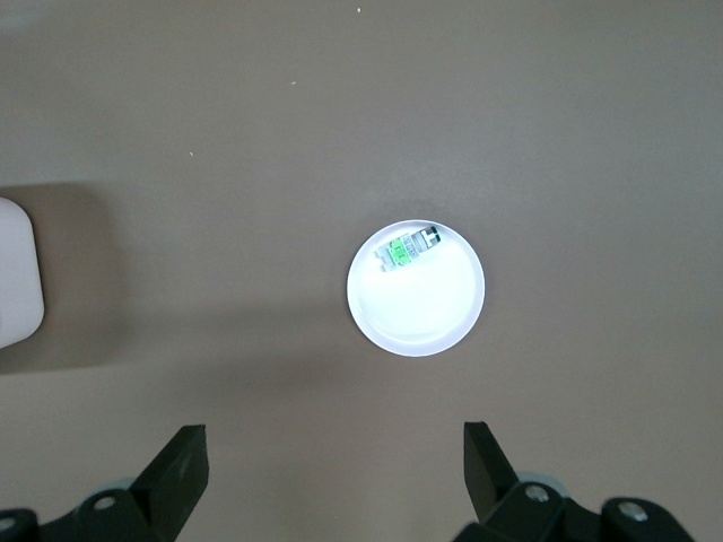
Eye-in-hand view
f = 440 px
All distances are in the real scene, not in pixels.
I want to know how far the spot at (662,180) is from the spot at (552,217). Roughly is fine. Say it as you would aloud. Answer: One hundred fifty-seven millimetres
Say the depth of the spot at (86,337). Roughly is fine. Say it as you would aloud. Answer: Six hundred seven millimetres
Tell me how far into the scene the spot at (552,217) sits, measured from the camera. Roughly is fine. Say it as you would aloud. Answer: Five hundred ninety-four millimetres
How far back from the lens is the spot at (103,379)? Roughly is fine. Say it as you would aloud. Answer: Six hundred twelve millimetres
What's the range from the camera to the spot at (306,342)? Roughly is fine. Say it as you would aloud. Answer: Six hundred eight millimetres
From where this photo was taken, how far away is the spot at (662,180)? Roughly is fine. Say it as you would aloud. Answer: Five hundred eighty-nine millimetres
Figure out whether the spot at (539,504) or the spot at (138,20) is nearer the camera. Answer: The spot at (539,504)
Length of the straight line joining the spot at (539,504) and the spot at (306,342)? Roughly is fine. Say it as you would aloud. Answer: Five hundred twenty-five millimetres
